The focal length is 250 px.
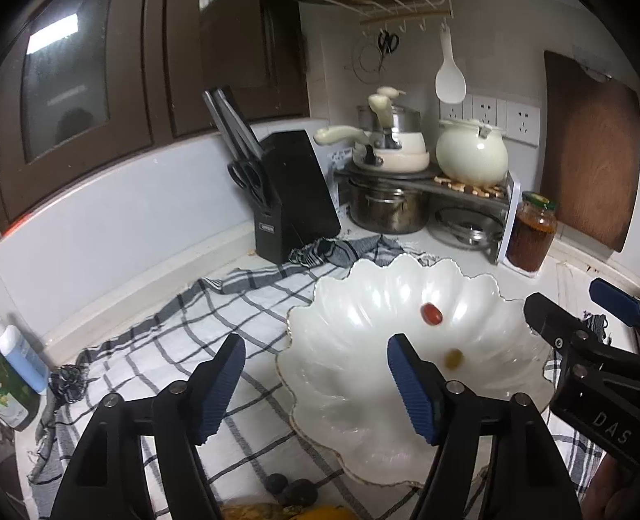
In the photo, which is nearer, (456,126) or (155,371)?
(155,371)

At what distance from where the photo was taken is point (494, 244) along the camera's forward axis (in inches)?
18.83

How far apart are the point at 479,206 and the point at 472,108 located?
0.25 meters

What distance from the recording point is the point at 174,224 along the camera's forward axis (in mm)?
394

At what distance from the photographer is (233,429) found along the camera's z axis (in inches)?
8.13

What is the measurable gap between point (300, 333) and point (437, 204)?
0.48 meters

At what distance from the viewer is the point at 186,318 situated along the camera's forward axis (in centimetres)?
34.6

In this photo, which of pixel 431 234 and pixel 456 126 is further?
pixel 431 234

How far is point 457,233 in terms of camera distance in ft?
1.45

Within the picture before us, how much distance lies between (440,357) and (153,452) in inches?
13.84

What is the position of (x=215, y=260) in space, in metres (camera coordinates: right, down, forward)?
(-0.202, 0.000, 0.459)

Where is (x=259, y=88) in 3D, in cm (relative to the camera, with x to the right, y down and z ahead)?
(-13.7, -39.9, 47.4)

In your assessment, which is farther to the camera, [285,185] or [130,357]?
[285,185]

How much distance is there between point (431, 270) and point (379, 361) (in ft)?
0.47

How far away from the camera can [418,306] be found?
0.32 meters

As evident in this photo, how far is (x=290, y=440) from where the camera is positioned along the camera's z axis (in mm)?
197

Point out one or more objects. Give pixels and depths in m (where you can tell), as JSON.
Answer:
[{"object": "checked cloth", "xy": [155, 342], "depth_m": 0.302}, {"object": "sauce jar", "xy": [531, 236], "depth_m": 0.348}, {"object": "small tan round fruit", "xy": [454, 359], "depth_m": 0.252}, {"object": "orange-yellow fruit", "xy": [323, 518]}, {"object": "small red oblong fruit", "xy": [431, 313], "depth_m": 0.299}, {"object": "rack", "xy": [462, 190], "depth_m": 0.397}]

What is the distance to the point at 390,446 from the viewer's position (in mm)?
175
